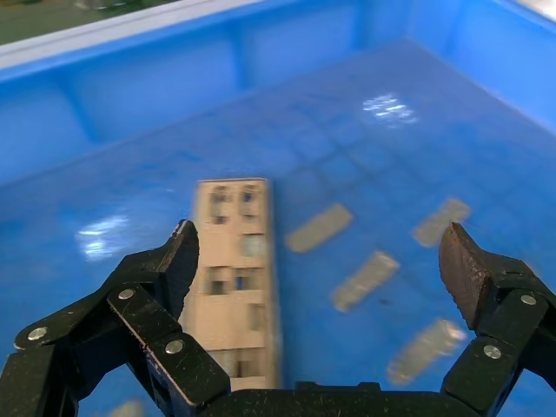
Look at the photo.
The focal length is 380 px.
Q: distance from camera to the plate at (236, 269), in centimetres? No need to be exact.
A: 22 cm from the camera.
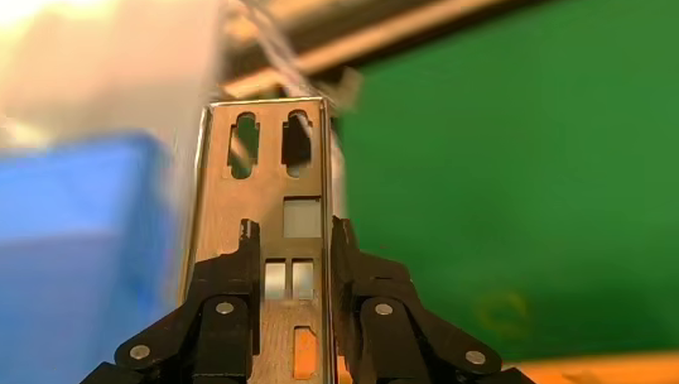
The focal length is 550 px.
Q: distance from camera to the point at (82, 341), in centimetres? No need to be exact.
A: 32 cm from the camera.
